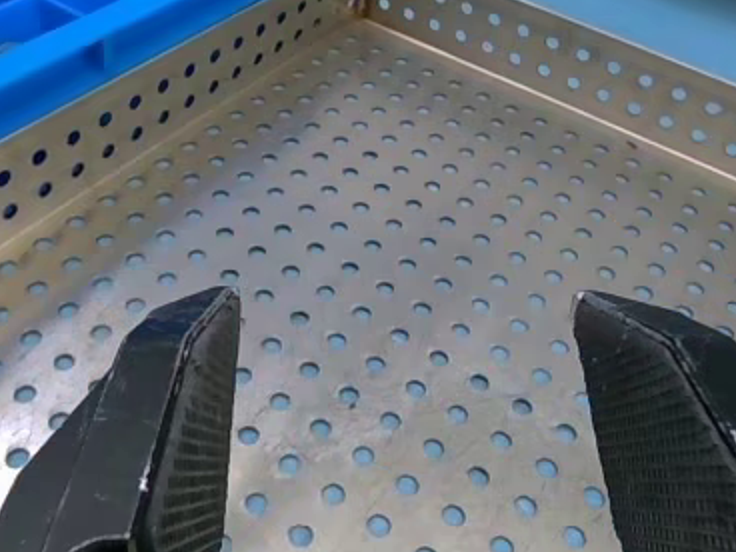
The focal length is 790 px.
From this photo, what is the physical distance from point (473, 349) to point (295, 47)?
7.01 inches

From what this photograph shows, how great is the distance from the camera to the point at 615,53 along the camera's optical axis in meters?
0.348

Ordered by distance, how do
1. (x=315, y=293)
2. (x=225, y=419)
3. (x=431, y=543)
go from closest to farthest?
1. (x=225, y=419)
2. (x=431, y=543)
3. (x=315, y=293)

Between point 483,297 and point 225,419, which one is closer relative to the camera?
point 225,419

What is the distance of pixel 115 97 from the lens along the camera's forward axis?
273 millimetres

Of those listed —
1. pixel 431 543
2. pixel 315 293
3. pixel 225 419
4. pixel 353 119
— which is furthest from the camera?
pixel 353 119

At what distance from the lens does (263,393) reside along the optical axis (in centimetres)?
24.1

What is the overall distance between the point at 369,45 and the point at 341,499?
0.241m

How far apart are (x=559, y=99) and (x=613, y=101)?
0.079 ft

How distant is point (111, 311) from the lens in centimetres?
25.3

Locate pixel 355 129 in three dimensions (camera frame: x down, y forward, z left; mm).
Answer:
(-62, 338, 6)

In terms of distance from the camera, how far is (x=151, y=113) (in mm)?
296

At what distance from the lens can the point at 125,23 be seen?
0.868 feet

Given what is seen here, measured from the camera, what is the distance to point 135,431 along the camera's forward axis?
0.225 ft

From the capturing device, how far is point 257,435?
0.231 m

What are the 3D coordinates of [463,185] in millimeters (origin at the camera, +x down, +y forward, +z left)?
(-36, 322, -38)

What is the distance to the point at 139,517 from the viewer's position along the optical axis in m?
0.061

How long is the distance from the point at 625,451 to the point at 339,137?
0.845 feet

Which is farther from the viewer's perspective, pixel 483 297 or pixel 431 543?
pixel 483 297

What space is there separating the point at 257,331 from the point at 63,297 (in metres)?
0.064

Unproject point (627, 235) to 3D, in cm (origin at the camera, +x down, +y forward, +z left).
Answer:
(-1.6, 31.2, -9.9)

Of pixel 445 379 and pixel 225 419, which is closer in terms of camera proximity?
pixel 225 419
